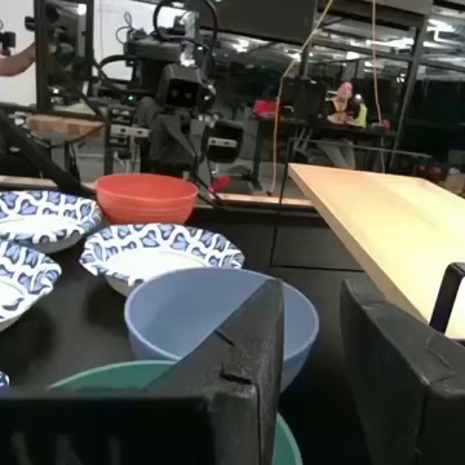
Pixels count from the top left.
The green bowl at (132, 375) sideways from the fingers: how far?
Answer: left by 9.7 cm
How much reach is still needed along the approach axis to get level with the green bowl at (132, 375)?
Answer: 10.4 cm
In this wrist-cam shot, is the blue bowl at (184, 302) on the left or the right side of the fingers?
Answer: left
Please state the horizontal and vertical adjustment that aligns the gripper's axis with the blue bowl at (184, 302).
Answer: left by 9.5 cm, then down by 13.4 cm
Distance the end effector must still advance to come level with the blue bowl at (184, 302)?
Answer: 23.0 cm
